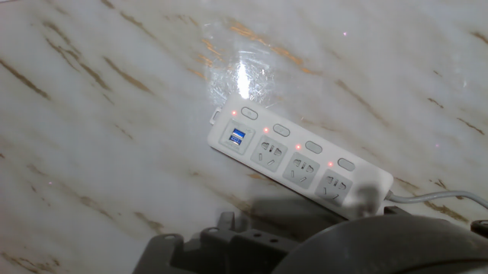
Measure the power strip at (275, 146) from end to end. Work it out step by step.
Actual span: about 22.5 cm
Endpoints: (213, 114), (381, 202)
Span in pixels = sqrt((381 - 213)^2 + (202 - 114)^2) = 190 px
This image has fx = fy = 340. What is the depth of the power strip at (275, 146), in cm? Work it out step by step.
Distance = focal length * actual span / span in pixels = 340 * 22.5 / 190 = 40.3 cm
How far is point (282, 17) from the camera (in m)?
0.426
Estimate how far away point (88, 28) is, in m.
0.427
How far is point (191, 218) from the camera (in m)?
0.430
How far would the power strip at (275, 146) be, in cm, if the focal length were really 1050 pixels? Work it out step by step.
Distance = focal length * actual span / span in pixels = 1050 * 22.5 / 190 = 124.3 cm
